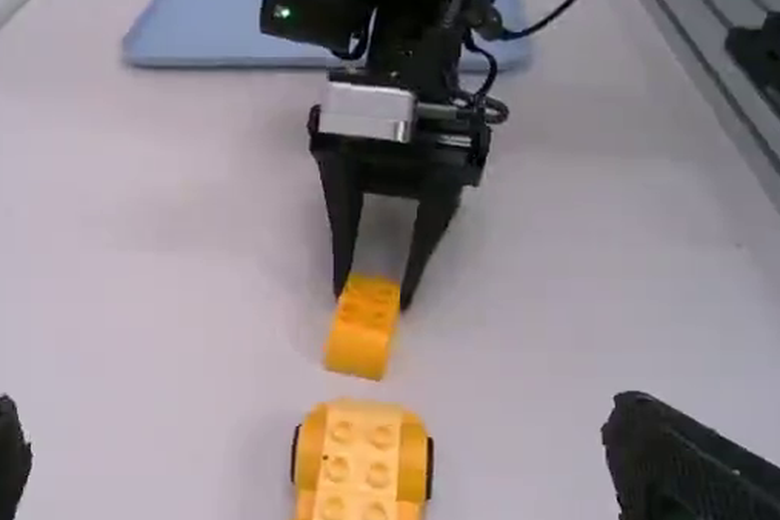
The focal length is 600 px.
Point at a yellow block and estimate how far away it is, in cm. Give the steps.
Position in the image: (357, 346)
Edge pixels: (351, 374), (374, 278)
Size in pixels = sqrt((374 - 351)^2 + (374 - 278)^2) = 99 px
True size ≈ 5.3 cm
Distance from the camera = focal length * true size / size in pixels = 600 * 5.3 / 99 = 32.1 cm
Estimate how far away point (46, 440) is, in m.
0.298
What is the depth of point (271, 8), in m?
0.358
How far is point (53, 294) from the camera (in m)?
0.367
